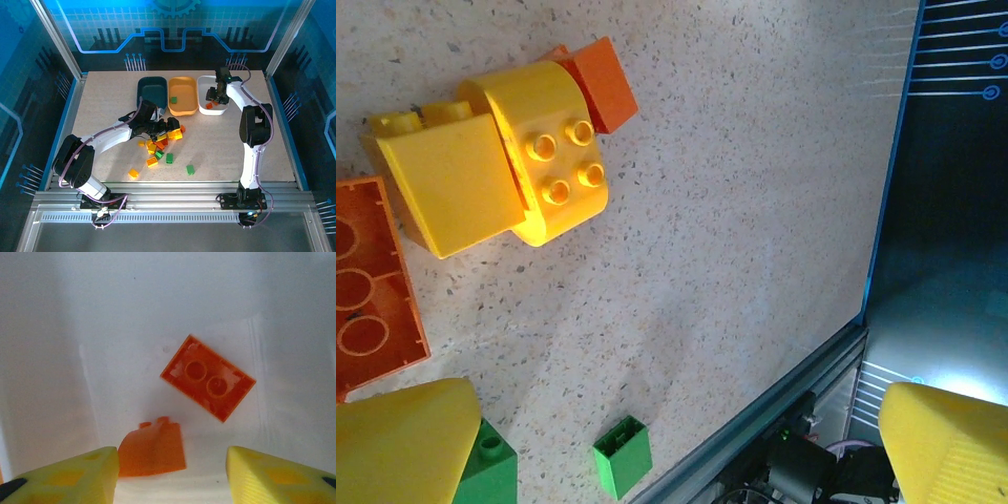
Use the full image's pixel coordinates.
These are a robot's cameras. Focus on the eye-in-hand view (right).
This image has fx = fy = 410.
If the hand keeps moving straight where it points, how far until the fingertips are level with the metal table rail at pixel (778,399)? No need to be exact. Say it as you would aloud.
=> twenty-six centimetres
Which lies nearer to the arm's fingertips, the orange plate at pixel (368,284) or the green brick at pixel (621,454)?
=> the orange plate
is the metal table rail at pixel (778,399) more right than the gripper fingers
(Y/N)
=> Y
